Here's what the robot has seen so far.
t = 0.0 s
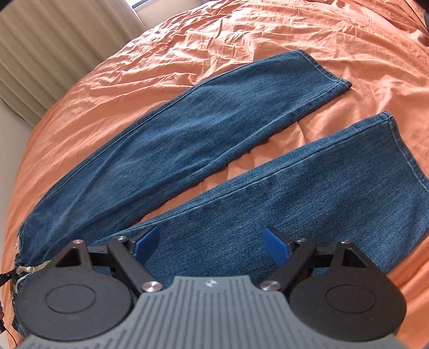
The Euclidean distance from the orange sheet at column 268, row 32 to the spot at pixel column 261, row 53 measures 11.6 cm.
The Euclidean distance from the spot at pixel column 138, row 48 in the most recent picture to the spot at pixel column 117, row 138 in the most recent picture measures 58.4 cm.
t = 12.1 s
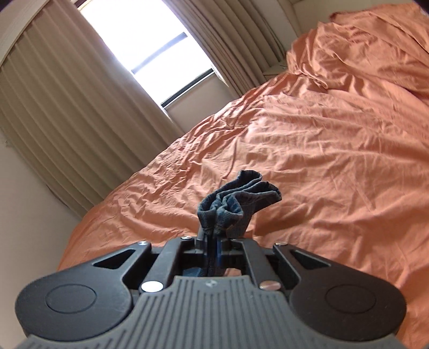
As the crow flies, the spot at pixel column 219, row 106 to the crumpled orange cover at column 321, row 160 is 147.7 cm.
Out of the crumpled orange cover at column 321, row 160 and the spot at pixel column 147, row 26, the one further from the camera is the spot at pixel column 147, row 26.
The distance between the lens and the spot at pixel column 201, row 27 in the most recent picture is 124.8 cm.
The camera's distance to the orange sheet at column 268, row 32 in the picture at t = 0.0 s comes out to 38.6 cm.
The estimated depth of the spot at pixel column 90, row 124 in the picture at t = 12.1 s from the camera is 143.5 cm.
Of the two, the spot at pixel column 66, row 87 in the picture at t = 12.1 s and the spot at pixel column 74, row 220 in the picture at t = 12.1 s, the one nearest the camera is the spot at pixel column 66, row 87 in the picture at t = 12.1 s.
